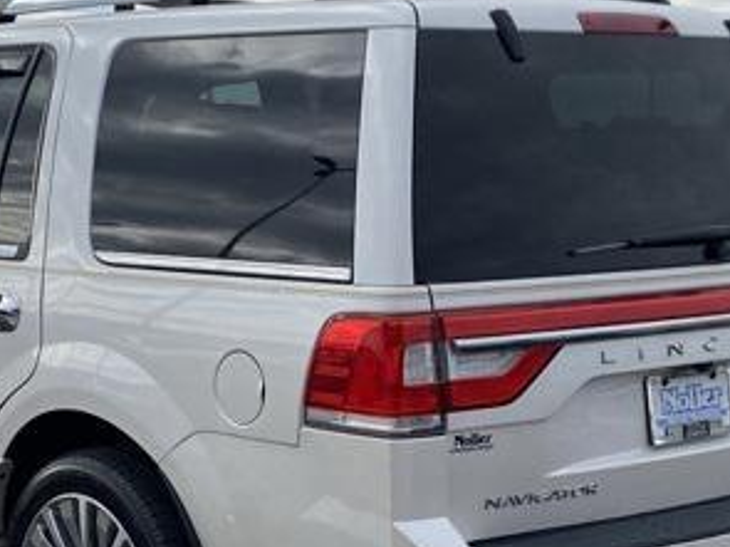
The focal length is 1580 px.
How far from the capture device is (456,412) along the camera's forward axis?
3.33 m

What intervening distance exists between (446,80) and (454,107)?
2.5 inches

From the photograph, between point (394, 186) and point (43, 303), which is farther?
point (43, 303)

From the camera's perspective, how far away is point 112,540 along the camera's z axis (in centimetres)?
387

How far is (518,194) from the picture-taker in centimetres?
357

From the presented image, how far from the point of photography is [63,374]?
392 centimetres

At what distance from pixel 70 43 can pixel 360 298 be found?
136cm

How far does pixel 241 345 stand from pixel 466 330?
1.70 feet

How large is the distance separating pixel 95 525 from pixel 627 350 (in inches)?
54.5

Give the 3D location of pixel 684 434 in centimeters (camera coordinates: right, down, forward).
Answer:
(75, 38, 376)

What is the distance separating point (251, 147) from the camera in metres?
3.73

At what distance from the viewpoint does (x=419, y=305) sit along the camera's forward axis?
3.33 meters

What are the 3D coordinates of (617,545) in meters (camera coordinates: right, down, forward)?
(0.56, 0.61, 3.53)

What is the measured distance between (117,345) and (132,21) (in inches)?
35.5

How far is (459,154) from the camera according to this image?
11.5 ft

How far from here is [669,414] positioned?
3.72 metres

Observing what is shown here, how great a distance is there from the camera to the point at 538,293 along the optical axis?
11.4ft

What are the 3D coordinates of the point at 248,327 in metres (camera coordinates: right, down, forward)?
(-0.26, 0.12, 3.52)

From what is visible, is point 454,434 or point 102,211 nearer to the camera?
point 454,434

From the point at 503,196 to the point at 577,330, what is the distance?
1.11 feet
